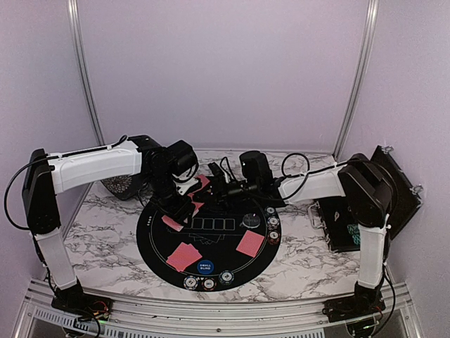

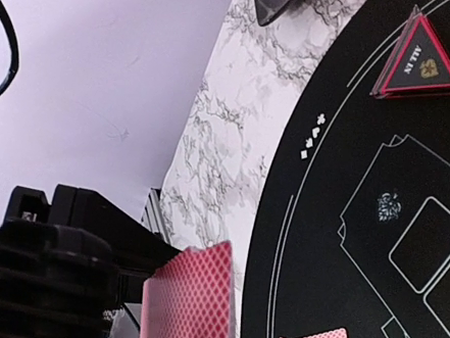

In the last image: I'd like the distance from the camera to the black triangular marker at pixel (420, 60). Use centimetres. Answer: 18.8 centimetres
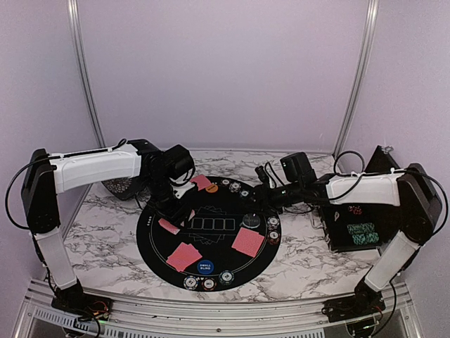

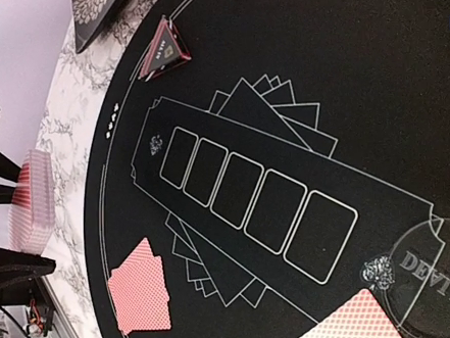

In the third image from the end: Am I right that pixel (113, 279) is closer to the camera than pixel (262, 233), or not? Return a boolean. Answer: true
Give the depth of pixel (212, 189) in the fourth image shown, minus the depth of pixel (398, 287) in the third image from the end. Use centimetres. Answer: 7.6 centimetres
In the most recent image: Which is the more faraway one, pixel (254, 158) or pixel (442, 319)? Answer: pixel (254, 158)
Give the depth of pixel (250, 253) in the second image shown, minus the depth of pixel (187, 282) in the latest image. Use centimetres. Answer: 6.8 centimetres
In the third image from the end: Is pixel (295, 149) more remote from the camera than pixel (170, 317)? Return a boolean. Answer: true
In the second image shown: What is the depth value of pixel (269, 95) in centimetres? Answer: 35.5 centimetres
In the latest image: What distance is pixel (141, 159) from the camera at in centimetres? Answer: 32.9 centimetres
